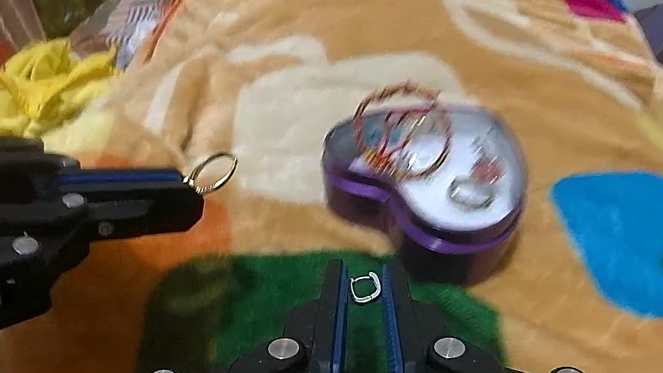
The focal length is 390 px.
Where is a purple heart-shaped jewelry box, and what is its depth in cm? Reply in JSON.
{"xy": [441, 239], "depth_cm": 14.6}
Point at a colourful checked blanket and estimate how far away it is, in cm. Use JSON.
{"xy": [630, 279], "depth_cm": 15.1}
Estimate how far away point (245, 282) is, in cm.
17.0
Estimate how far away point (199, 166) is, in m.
0.224
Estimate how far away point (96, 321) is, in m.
0.129
